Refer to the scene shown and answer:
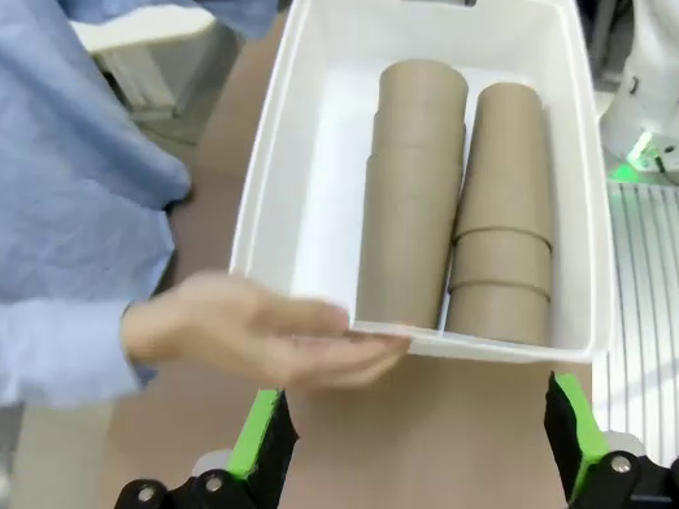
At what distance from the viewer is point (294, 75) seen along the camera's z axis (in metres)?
0.387

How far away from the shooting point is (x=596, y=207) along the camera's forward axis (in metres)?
0.298

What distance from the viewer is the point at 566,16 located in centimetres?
36.3

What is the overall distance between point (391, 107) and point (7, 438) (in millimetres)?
1962

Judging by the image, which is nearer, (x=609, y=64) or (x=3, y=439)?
(x=3, y=439)

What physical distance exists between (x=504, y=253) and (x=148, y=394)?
0.474 m

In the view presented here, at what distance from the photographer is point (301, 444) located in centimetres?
50.4

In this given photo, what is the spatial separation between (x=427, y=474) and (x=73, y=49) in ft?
2.090

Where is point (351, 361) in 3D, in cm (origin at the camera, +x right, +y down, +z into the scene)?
(0.7, 6.5, 28.3)

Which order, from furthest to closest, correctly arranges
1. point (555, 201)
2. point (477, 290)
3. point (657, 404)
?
point (657, 404), point (555, 201), point (477, 290)

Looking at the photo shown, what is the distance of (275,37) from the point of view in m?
0.869

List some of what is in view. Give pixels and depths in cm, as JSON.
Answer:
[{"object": "basket", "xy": [278, 155], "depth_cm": 36.9}]

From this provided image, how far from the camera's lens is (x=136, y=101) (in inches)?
85.66

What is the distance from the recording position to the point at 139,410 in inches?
21.62

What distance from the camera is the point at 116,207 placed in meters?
0.580

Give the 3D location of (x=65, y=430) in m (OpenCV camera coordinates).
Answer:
(-1.017, 0.640, 1.450)

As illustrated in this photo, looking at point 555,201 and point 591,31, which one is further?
point 591,31

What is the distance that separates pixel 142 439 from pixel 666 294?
0.814 m
